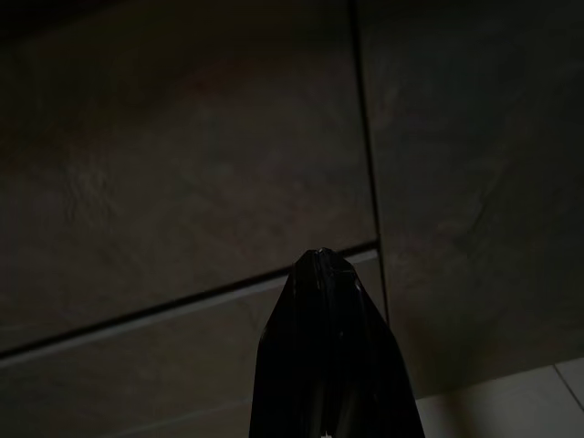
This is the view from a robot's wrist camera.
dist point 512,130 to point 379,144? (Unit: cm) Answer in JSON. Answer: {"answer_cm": 7.6}
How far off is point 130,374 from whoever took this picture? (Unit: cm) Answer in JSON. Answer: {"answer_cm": 32.6}
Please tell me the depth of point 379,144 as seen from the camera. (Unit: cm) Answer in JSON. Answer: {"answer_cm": 19.3}
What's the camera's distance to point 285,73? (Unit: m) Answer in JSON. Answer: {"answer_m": 0.156}
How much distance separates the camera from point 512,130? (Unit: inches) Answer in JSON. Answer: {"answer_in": 7.9}
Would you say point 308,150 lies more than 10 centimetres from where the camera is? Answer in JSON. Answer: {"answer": true}
